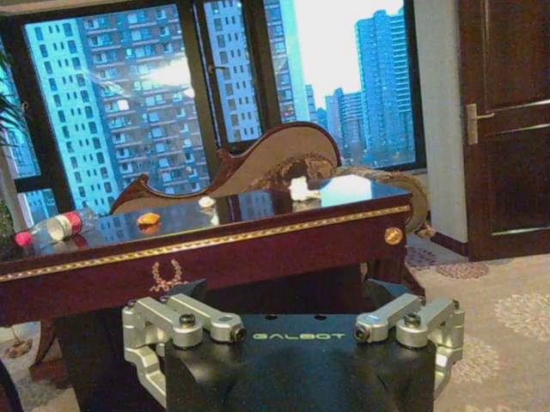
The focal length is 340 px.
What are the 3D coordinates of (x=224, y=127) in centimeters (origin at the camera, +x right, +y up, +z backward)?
(-34.5, 57.6, -243.2)

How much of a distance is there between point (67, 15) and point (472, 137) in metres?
2.705

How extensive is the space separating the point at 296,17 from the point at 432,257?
195.8cm

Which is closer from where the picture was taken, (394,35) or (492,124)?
(492,124)

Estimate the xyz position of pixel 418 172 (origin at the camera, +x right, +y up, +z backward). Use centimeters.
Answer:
(121.1, 28.9, -277.4)

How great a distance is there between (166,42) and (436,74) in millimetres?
1840

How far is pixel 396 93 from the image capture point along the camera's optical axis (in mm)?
2679

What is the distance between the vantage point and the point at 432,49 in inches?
83.51

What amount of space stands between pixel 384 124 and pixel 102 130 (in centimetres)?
215.5

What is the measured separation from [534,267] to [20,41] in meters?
3.518

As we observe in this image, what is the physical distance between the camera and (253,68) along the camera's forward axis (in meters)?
2.460

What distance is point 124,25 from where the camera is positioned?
2.306 meters

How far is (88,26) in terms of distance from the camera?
227.3 centimetres

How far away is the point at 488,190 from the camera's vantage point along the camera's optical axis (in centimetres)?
197.5

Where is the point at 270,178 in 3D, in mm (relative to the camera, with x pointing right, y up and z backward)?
(-11, 146, -1749)

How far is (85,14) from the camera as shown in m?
2.258

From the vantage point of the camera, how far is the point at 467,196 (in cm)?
201.0

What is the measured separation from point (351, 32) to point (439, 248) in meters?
1.726

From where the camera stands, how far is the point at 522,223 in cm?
199.5
